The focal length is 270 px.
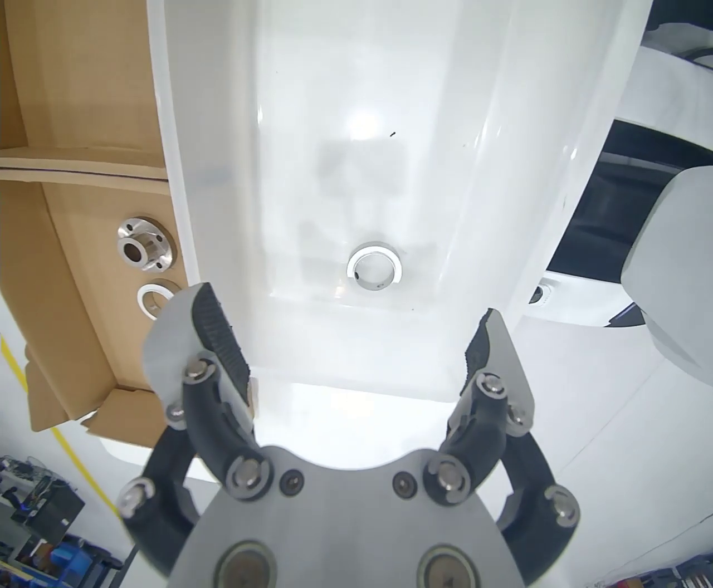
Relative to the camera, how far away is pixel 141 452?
0.459 meters

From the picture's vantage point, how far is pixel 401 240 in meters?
0.237

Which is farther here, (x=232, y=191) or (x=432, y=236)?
(x=432, y=236)

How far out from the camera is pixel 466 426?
75 millimetres

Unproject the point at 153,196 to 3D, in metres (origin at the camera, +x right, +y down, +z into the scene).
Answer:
(-0.174, -0.091, 0.232)

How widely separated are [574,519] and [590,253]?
0.725 meters

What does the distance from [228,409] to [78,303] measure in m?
0.361

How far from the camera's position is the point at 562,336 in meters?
1.011

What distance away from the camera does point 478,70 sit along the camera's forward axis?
174mm

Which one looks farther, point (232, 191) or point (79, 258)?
point (79, 258)

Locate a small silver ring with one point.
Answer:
(375,265)

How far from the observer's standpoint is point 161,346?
8.0 cm

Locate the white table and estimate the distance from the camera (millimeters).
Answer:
[342,425], 376 millimeters

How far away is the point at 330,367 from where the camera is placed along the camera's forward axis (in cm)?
21.8

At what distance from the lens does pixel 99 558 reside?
3370mm

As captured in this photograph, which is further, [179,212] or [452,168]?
[452,168]

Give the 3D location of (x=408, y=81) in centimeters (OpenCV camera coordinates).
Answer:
(4.3, -15.2, 18.1)

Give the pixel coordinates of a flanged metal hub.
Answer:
(142, 242)

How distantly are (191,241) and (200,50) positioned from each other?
0.100 metres

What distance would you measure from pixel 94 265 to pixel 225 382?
31.4cm
